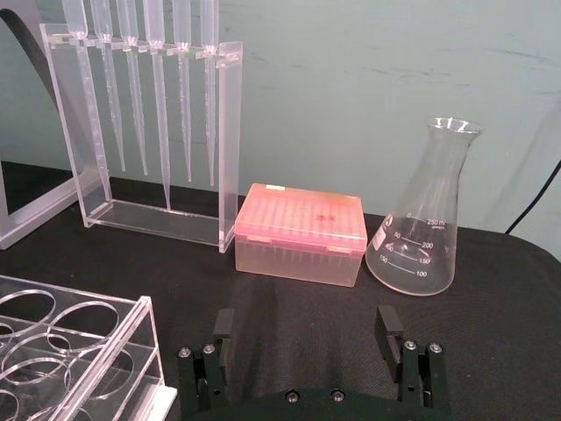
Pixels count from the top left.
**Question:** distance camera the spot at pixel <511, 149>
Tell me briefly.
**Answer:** 682 mm from the camera.

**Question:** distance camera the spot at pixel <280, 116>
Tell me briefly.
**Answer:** 704 mm from the camera.

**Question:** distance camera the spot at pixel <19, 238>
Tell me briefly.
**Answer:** 331 mm from the camera.

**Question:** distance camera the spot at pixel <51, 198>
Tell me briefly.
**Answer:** 379 mm from the camera.

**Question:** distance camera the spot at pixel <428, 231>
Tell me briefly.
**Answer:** 298 mm from the camera.

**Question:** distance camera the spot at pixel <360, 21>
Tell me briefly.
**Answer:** 605 mm from the camera.

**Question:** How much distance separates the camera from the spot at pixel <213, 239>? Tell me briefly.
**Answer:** Maybe 358 mm.

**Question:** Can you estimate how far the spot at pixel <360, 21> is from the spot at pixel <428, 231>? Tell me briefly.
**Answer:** Close to 468 mm.

